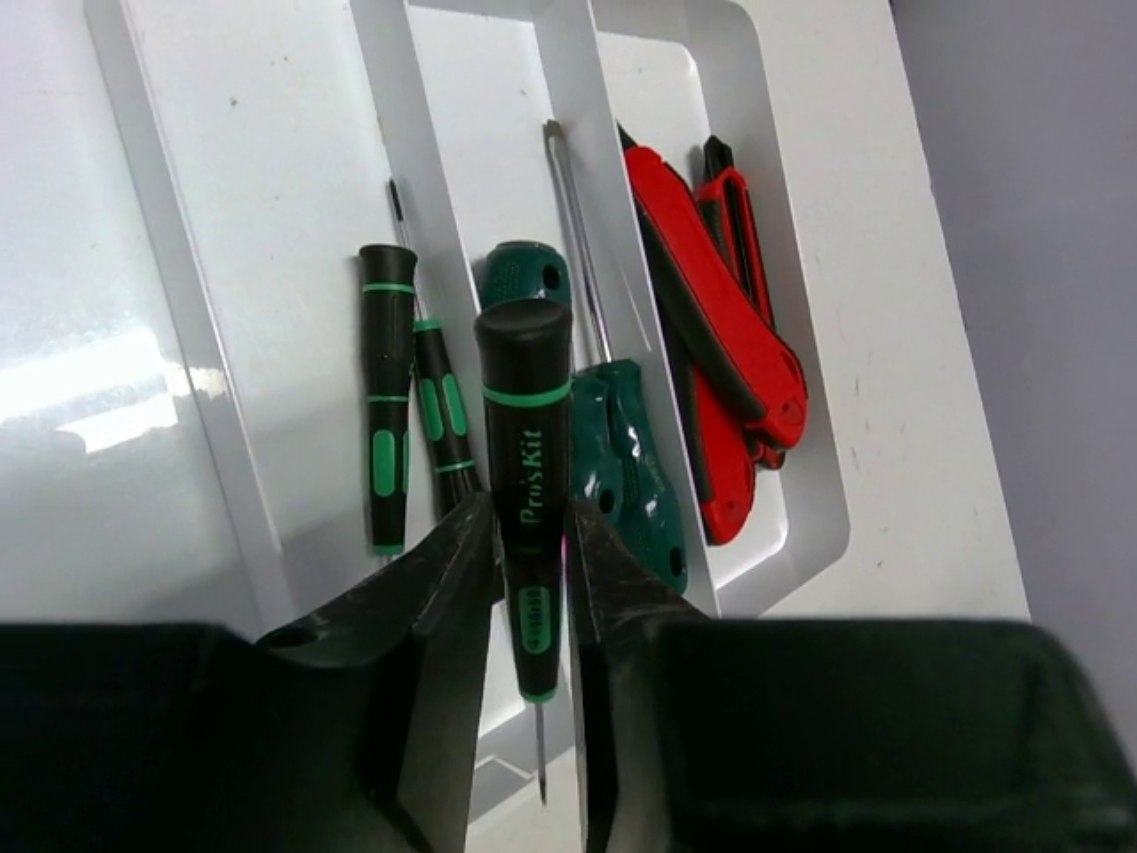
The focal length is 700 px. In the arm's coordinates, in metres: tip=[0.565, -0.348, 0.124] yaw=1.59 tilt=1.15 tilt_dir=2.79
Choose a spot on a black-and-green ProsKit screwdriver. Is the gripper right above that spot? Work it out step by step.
Black-and-green ProsKit screwdriver: pixel (524, 445)
Where the gripper would land: (354, 515)
Error right in the image ≈ -0.018 m, after correcting for the viewing angle (in raw pixels, the point is right of the landing spot)
Error up in the image ≈ 0.011 m
Image right, in the arm's axes = (cos(yaw), sin(yaw)) = (cos(1.59), sin(1.59)) = (-0.019, 1.000)
Image up, in the arm's axes = (-sin(yaw), cos(yaw)) = (-1.000, -0.019)
Move = error right × image right + error up × image up = -0.018 × (-0.019, 1.000) + 0.011 × (-1.000, -0.019) = (-0.011, -0.018) m
New position = tip + move = (0.565, -0.348) + (-0.011, -0.018) = (0.554, -0.366) m
Distance to move = √((-0.011)² + (-0.018)²) = 0.021 m
Lined up (within 0.02 m)? 0.021 ≥ 0.02, so no
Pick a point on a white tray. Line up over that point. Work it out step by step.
White tray: pixel (823, 466)
Where the gripper would land: (354, 515)
Error right in the image ≈ 0.228 m
Error up in the image ≈ 0.027 m
Image right, in the arm's axes = (cos(yaw), sin(yaw)) = (cos(1.59), sin(1.59)) = (-0.019, 1.000)
Image up, in the arm's axes = (-sin(yaw), cos(yaw)) = (-1.000, -0.019)
Move = error right × image right + error up × image up = 0.228 × (-0.019, 1.000) + 0.027 × (-1.000, -0.019) = (-0.031, 0.227) m
New position = tip + move = (0.565, -0.348) + (-0.031, 0.227) = (0.534, -0.121) m
Distance to move = √((-0.031)² + 0.227²) = 0.229 m
Lined up to begin with (within 0.02 m)? 0.229 ≥ 0.02, so no
